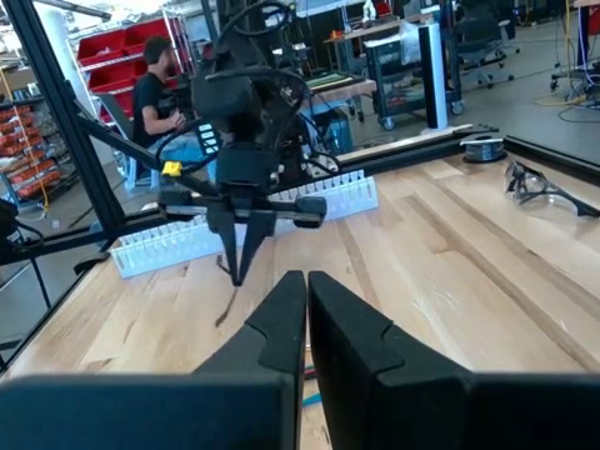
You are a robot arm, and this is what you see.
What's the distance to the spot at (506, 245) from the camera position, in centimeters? 45 cm.
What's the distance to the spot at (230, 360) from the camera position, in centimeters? 6 cm.
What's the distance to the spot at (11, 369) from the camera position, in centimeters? 43 cm.
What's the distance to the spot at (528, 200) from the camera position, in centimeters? 53 cm.
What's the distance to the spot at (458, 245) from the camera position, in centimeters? 47 cm.
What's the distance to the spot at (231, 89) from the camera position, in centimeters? 40 cm.
